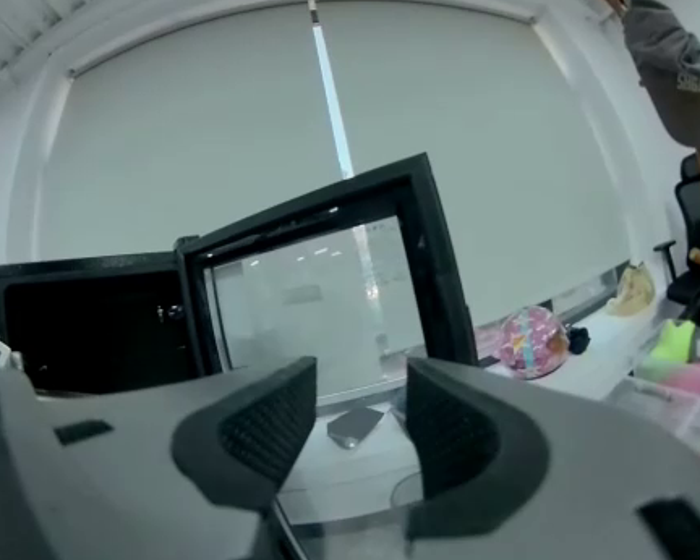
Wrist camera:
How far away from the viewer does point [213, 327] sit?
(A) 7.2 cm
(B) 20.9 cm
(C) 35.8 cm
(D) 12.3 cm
(C)
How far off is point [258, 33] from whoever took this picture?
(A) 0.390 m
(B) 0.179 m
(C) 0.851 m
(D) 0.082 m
(C)
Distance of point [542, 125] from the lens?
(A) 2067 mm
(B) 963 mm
(B)
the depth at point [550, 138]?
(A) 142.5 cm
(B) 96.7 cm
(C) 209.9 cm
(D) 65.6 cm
(B)
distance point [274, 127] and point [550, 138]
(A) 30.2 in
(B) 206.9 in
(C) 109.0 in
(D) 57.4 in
(D)
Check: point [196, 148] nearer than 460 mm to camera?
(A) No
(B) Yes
(A)
